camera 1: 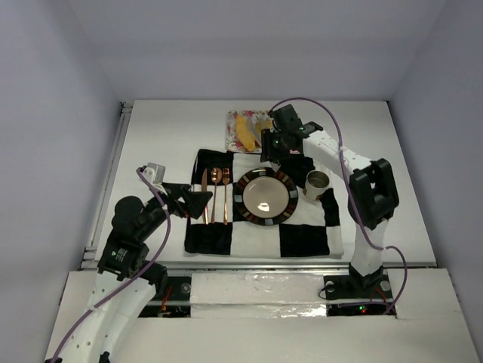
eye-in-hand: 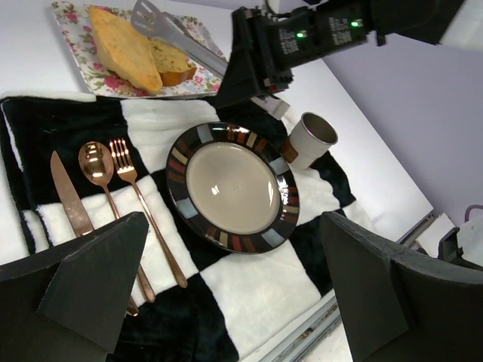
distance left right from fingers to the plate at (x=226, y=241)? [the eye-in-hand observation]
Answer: left: 1.6 centimetres
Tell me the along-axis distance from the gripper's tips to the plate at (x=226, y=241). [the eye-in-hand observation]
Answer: 10.7 centimetres
